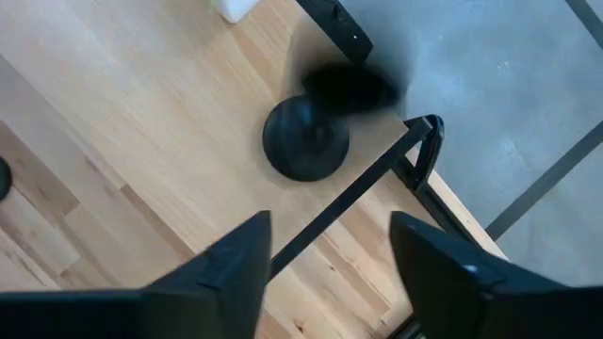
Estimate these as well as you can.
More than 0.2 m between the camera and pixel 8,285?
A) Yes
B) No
A

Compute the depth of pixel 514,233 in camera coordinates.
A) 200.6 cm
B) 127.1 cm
B

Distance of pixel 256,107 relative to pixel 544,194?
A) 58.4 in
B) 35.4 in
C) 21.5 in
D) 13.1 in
A

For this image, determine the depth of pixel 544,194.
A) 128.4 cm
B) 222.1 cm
A

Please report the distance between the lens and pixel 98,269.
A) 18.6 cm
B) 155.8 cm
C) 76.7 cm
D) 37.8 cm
D

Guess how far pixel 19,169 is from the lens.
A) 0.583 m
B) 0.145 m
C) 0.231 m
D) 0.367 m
D

